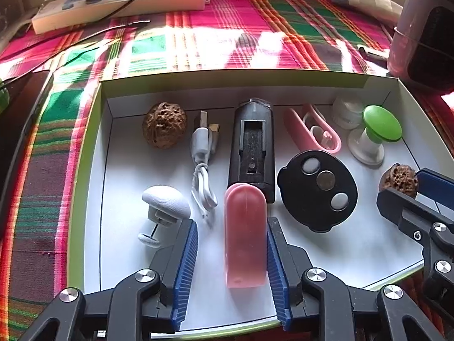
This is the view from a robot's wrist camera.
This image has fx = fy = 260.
The direct distance between the wrinkled brown walnut at (165, 122) and the pink case at (244, 201) works out to 7 cm.
The width of the pink case at (244, 201) is 2 cm.
Of the wrinkled brown walnut at (165, 122) and the pink case at (244, 201), the lower depth value goes to the pink case.
